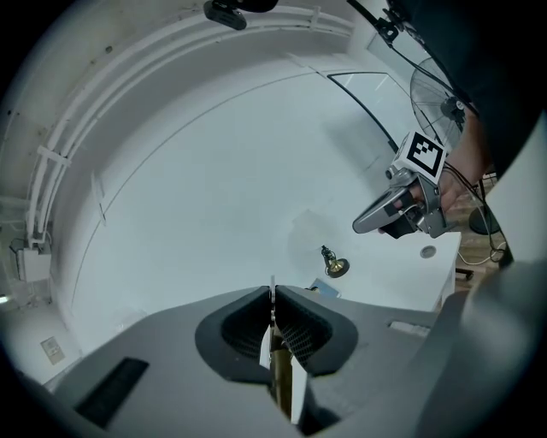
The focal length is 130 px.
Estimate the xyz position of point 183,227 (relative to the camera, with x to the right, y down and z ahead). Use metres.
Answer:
(-0.575, 0.057, 0.723)

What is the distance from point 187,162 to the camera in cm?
75.6

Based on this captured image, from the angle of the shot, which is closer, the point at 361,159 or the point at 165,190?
the point at 165,190

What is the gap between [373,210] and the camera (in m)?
0.161

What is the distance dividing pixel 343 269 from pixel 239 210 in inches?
27.24

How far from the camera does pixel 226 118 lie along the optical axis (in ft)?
2.633

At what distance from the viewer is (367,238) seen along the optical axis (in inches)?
27.67

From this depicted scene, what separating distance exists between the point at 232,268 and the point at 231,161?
2.214ft

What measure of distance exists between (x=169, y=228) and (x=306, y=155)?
3.427ft

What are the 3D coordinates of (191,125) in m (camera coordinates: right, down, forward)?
(-0.639, -0.726, 0.779)

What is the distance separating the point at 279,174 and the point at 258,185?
0.147 meters

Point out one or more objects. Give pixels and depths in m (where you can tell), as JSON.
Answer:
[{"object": "teal book", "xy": [324, 288], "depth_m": 0.595}, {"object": "fan", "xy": [432, 98]}, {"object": "lamp", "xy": [335, 268], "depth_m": 0.660}]

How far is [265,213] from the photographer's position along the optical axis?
769 mm

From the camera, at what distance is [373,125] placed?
92.3 centimetres

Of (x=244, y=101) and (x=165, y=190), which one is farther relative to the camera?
(x=244, y=101)

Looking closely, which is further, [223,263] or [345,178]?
[345,178]

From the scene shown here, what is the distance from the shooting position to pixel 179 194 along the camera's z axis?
2.415 feet

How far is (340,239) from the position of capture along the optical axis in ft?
2.618
